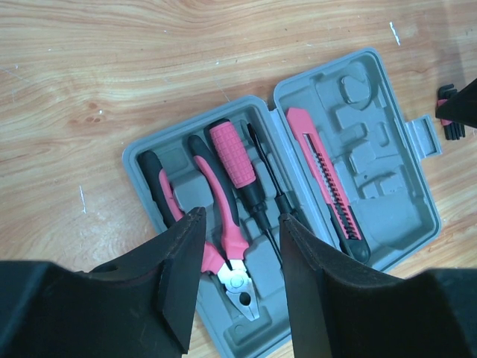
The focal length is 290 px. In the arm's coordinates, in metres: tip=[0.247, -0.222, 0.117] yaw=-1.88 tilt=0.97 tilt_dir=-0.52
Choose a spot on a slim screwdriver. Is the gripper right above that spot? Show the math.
Slim screwdriver: pixel (284, 203)
Going straight down, the gripper lands at: (209, 210)
Offset right in the picture ≈ 0.064 m
Offset up in the picture ≈ 0.008 m
Picture right, in the arm's axes = (cos(yaw), sin(yaw)) = (cos(-1.88), sin(-1.88)) = (-0.304, -0.953)
Picture up, in the arm's axes = (-sin(yaw), cos(yaw)) = (0.953, -0.304)
Move = offset right × picture right + offset up × picture up = 0.064 × (-0.304, -0.953) + 0.008 × (0.953, -0.304) = (-0.012, -0.063) m
Target = tip + move = (0.247, -0.222) + (-0.012, -0.063) = (0.235, -0.285) m
Distance to move = √((-0.012)² + (-0.063)²) = 0.064 m
Lined up (within 0.02 m)? 0.064 ≥ 0.02, so no
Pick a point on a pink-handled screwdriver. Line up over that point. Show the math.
Pink-handled screwdriver: pixel (232, 153)
Going straight down, the gripper lands at: (209, 210)
Offset right in the picture ≈ 0.015 m
Offset up in the picture ≈ 0.047 m
Picture right, in the arm's axes = (cos(yaw), sin(yaw)) = (cos(-1.88), sin(-1.88)) = (-0.304, -0.953)
Picture up, in the arm's axes = (-sin(yaw), cos(yaw)) = (0.953, -0.304)
Move = offset right × picture right + offset up × picture up = 0.015 × (-0.304, -0.953) + 0.047 × (0.953, -0.304) = (0.040, -0.029) m
Target = tip + move = (0.247, -0.222) + (0.040, -0.029) = (0.287, -0.251) m
Distance to move = √(0.040² + (-0.029)²) = 0.049 m
Lined up to begin with (within 0.02 m)? 0.049 ≥ 0.02, so no
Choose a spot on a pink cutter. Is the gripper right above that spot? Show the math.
Pink cutter: pixel (328, 187)
Going straight down, the gripper lands at: (209, 210)
Offset right in the picture ≈ 0.107 m
Offset up in the picture ≈ 0.023 m
Picture right, in the arm's axes = (cos(yaw), sin(yaw)) = (cos(-1.88), sin(-1.88)) = (-0.304, -0.953)
Picture up, in the arm's axes = (-sin(yaw), cos(yaw)) = (0.953, -0.304)
Move = offset right × picture right + offset up × picture up = 0.107 × (-0.304, -0.953) + 0.023 × (0.953, -0.304) = (-0.011, -0.109) m
Target = tip + move = (0.247, -0.222) + (-0.011, -0.109) = (0.236, -0.331) m
Distance to move = √((-0.011)² + (-0.109)²) = 0.110 m
Lined up (within 0.02 m)? 0.110 ≥ 0.02, so no
